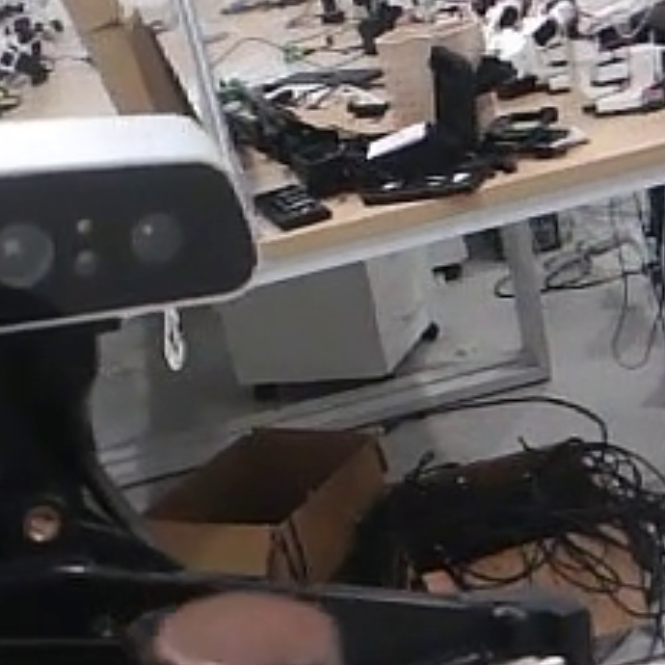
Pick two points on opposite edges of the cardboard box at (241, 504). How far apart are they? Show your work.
True size ≈ 33.3 cm
Edge pixels: (157, 501), (368, 509)
Size in pixels = sqrt((368 - 157)^2 + (509 - 501)^2) = 211 px
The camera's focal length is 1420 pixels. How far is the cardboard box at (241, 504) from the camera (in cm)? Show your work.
Depth = focal length * true size / size in pixels = 1420 * 33.3 / 211 = 224.1 cm
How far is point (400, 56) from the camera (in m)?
2.019
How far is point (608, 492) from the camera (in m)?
2.127
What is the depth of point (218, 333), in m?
3.319
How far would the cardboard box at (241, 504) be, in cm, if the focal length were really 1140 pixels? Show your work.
Depth = focal length * true size / size in pixels = 1140 * 33.3 / 211 = 179.9 cm
